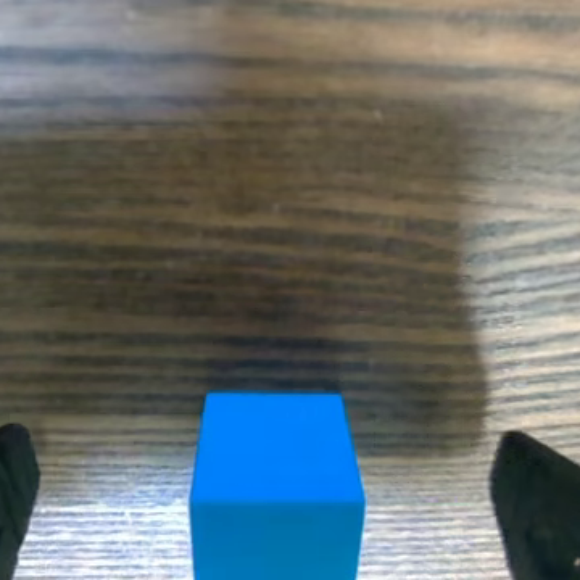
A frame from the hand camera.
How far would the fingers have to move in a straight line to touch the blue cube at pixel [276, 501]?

1.0 inches.

